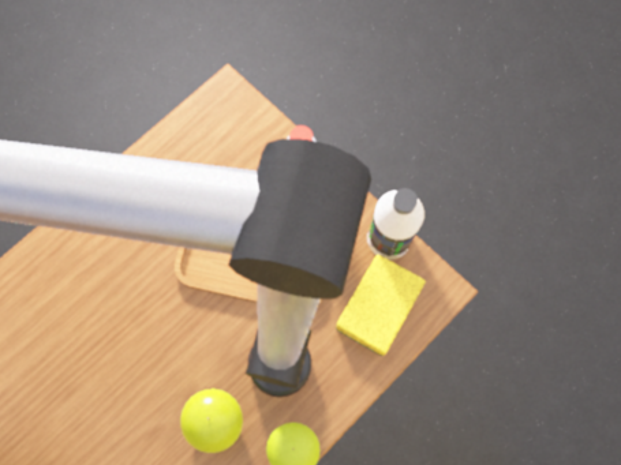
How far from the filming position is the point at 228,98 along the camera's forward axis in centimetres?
111.7

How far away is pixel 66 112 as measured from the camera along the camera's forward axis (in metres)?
1.999

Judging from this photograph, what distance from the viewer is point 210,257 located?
3.403 feet

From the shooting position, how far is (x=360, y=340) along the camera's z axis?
983 millimetres

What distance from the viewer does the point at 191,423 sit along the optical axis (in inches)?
35.65

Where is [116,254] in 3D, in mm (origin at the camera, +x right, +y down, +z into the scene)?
(-269, 31, 1038)

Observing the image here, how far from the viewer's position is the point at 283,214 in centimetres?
38.0

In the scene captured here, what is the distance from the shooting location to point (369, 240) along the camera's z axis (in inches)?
40.97

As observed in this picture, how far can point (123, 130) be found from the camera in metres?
1.987

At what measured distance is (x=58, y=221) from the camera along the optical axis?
43.3cm

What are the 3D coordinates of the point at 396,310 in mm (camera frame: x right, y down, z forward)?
(115, 104, 993)
